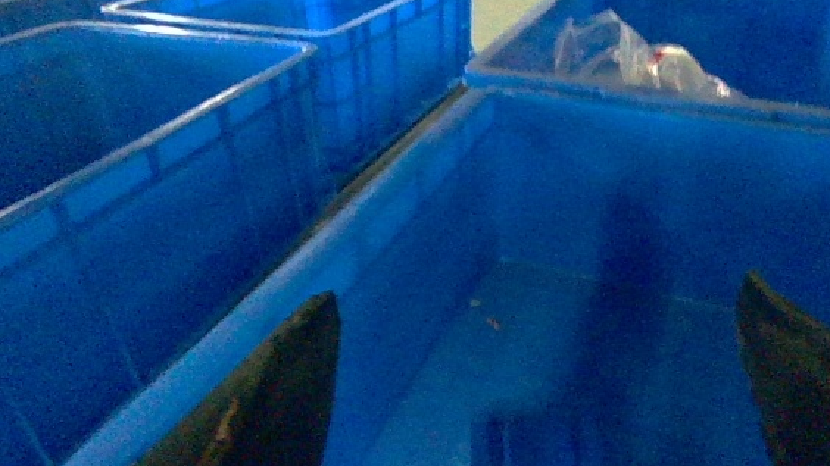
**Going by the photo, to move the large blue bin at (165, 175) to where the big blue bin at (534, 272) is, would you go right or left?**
Right.

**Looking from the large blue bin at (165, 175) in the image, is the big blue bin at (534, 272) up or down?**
Down.

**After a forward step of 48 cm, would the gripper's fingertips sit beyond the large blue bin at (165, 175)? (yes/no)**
Yes.

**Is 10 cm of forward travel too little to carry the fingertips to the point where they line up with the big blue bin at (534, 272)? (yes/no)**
Yes.

